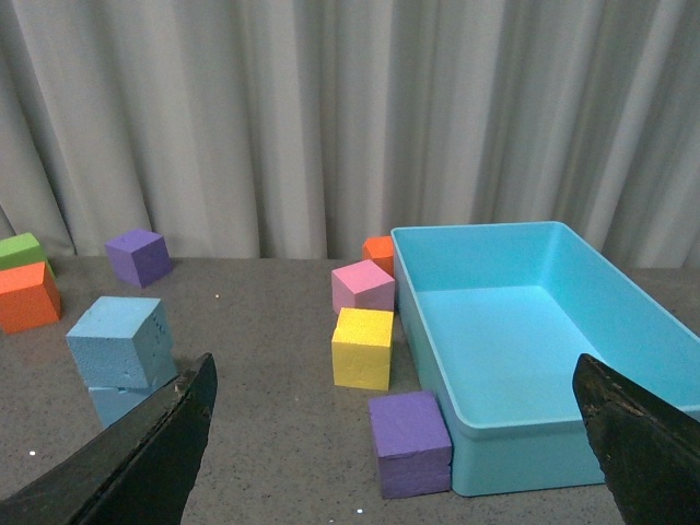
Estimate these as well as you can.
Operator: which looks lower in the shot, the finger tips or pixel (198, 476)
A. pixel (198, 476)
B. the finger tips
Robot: A. pixel (198, 476)
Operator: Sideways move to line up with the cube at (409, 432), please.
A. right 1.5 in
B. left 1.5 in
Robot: A. right 1.5 in
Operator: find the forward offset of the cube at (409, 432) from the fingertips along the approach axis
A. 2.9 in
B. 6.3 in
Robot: B. 6.3 in
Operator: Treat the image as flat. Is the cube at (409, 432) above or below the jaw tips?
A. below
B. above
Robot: A. below
